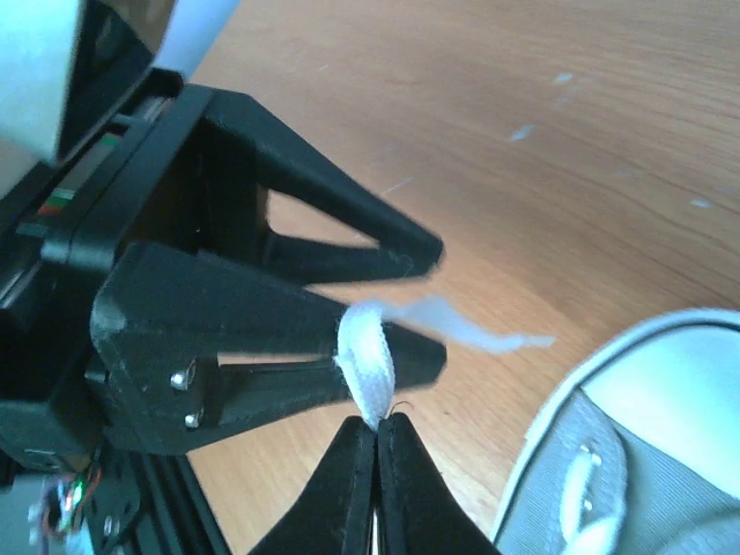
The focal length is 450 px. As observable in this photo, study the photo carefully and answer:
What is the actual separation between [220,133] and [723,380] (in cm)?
17.5

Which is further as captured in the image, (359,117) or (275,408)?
(359,117)

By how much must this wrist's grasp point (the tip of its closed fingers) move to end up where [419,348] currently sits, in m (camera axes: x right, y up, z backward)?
(0.011, 0.016, -0.017)

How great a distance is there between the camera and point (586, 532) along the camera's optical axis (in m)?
0.150

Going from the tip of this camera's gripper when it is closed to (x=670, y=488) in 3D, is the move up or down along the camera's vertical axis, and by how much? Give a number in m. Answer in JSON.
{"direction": "down", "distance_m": 0.034}

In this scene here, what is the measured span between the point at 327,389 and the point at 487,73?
0.250 metres

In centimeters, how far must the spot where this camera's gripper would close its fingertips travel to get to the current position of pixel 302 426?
21.2

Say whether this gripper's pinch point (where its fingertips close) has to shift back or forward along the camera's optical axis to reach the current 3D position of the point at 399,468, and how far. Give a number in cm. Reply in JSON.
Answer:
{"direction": "back", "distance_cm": 2.8}

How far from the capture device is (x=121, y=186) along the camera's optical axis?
0.096m

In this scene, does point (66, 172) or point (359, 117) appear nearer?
point (66, 172)

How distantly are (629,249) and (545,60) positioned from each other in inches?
5.15

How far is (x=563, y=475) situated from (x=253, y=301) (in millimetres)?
144

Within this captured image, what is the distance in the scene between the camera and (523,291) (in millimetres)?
237

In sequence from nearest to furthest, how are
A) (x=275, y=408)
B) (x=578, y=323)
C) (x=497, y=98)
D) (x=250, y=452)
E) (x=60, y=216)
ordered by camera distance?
(x=60, y=216) < (x=275, y=408) < (x=578, y=323) < (x=497, y=98) < (x=250, y=452)

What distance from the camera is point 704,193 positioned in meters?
0.203

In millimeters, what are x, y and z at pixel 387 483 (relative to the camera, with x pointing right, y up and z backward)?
(3, -31, -67)

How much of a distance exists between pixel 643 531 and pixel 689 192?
149 mm

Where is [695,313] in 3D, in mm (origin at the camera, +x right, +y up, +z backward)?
(120, -14, -166)

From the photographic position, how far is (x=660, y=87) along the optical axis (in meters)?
0.228

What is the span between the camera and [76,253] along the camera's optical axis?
0.085 m

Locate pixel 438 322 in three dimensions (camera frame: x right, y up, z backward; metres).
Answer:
(0.039, -0.026, -0.259)

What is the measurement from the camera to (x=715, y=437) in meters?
0.143

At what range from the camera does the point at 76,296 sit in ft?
0.299

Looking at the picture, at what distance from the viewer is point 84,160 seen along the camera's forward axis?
9.9cm

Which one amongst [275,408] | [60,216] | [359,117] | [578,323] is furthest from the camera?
[359,117]

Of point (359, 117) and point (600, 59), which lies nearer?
point (600, 59)

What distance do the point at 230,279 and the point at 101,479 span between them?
1.303 ft
